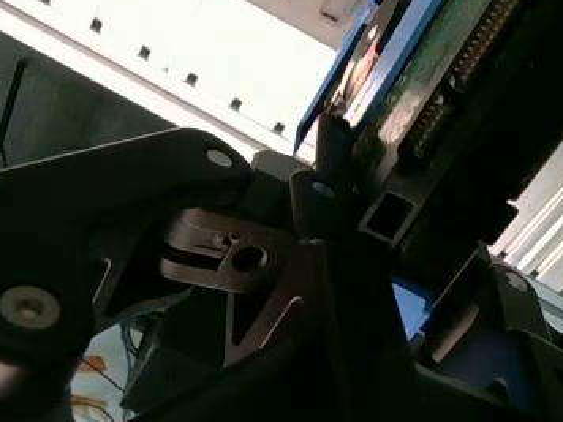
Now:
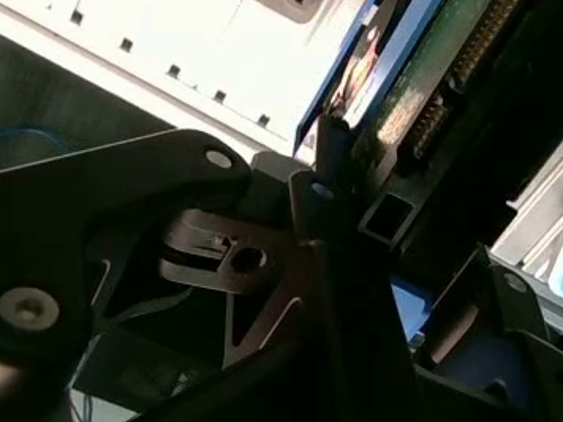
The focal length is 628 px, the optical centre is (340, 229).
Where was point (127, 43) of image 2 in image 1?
[236, 102]
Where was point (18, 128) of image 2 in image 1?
[67, 151]
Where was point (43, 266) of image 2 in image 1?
on the gripper
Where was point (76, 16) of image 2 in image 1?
[191, 78]
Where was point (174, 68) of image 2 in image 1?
[279, 125]
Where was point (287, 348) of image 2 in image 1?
on the gripper
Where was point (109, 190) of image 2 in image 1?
on the gripper
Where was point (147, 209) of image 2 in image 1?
on the gripper
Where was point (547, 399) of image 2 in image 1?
on the gripper
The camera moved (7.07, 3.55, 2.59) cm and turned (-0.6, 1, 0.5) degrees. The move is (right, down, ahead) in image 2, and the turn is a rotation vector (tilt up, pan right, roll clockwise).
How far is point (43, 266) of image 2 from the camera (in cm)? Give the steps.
Same point in image 1: it moves with the camera, so can't triangulate
Depth by eye ~ 7.7 cm
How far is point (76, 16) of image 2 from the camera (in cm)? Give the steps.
Same point in image 1: (191, 78)
Lens distortion: small
With the camera's turn undone = (191, 78) rotated by (0.6, -1, -0.5) degrees = (178, 72)
Disparity in x = 178 - 76 = 102 px
Pixels from centre = 178 - 340 = -162 px
Depth = (focal length * move right - pixels from centre * move ahead) / disparity = (628 * 7.07 - (-162) * 2.59) / 102 = (4439.96 - (-419.58)) / 102 = 4859.54 / 102 = 47.6 cm
